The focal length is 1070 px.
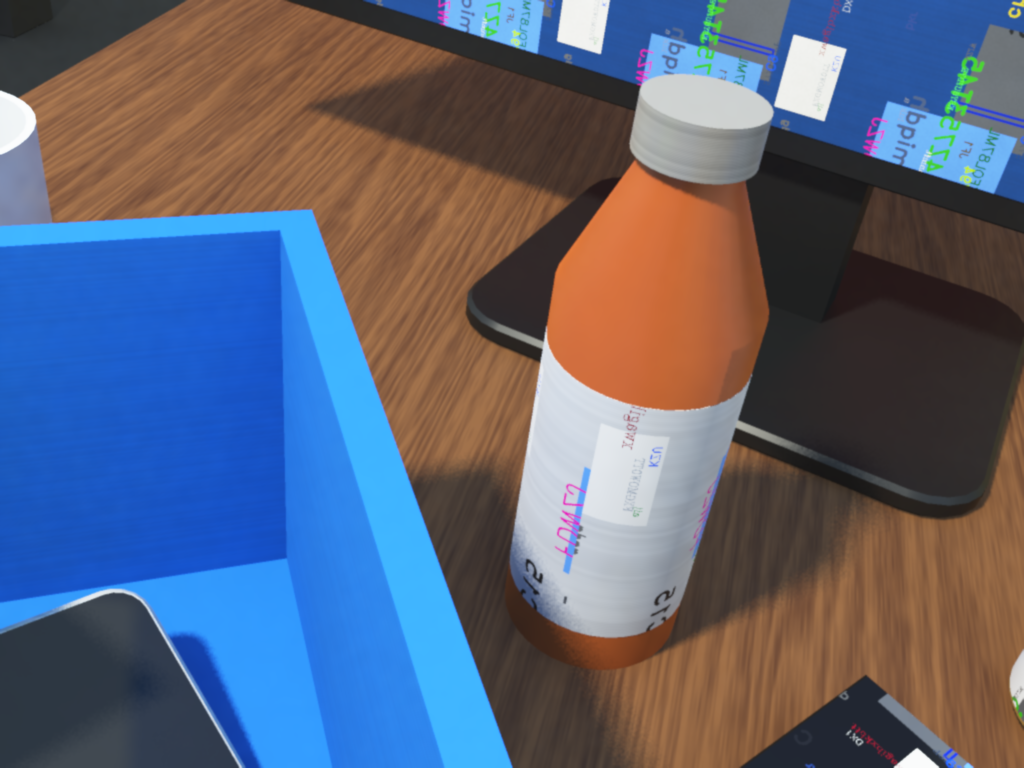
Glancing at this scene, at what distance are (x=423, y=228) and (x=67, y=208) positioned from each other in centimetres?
16.3

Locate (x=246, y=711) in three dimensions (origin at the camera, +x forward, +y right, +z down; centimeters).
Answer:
(28.9, -7.2, 8.9)

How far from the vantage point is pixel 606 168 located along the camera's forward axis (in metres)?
0.59

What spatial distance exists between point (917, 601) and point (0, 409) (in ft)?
0.93

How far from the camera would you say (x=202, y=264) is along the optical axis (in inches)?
10.35

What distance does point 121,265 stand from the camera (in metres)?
0.26

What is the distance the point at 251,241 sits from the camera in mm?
263

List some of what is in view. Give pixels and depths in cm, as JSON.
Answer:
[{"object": "bottle", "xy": [642, 381], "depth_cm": 25.3}]

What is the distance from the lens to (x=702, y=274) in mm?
244

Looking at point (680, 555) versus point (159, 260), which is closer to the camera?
point (159, 260)

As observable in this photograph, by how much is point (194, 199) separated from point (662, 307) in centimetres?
33.3

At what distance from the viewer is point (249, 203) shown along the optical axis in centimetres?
51.4

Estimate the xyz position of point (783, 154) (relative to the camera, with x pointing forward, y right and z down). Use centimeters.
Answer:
(42.8, 10.9, -9.2)

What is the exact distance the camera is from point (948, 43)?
0.38m

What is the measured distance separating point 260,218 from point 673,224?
0.337 ft

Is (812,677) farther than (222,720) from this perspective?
Yes

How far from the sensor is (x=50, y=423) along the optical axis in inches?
10.91

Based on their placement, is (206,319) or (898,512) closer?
(206,319)
